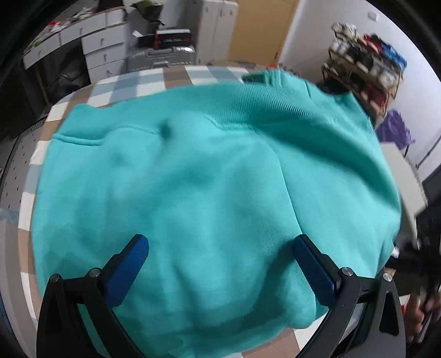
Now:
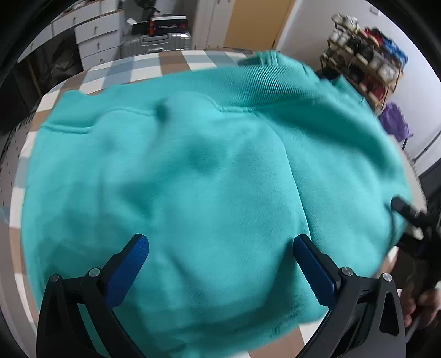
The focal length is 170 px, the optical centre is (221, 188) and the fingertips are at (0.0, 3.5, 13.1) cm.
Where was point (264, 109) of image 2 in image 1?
[263, 127]
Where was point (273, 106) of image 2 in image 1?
[272, 124]
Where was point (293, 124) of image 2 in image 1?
[290, 142]
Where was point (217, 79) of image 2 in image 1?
[218, 96]
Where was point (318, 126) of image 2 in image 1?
[315, 145]
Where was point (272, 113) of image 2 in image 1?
[271, 131]
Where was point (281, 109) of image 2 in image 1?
[280, 127]
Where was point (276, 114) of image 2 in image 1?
[274, 132]
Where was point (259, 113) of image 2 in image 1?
[259, 130]
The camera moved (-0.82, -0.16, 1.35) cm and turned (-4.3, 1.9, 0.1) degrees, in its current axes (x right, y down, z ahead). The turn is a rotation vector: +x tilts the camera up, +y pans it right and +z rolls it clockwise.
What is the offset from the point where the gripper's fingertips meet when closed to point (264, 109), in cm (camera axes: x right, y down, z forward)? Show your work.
Same point in image 1: (263, 127)
Lens distortion: too large to triangulate
Depth by eye ≈ 14.6 cm
Right of the camera ≈ 4.1 cm
Down from the camera ≈ -7.5 cm
From the fingertips = (right, down, depth) - fingertips = (4.1, -7.5, 14.6) - (0.0, 3.5, 13.1) = (4.1, -11.0, 1.5) cm
Would closing now pinch that exact spot? no
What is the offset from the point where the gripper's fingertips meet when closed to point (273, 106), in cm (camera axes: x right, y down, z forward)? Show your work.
Same point in image 1: (272, 124)
Lens distortion: too large to triangulate
Depth by eye ≈ 14.4 cm
Right of the camera ≈ 5.0 cm
Down from the camera ≈ -7.8 cm
From the fingertips = (right, down, depth) - fingertips = (5.0, -7.8, 14.4) - (0.0, 3.5, 13.1) = (5.0, -11.3, 1.3) cm
Would closing now pinch that exact spot? no
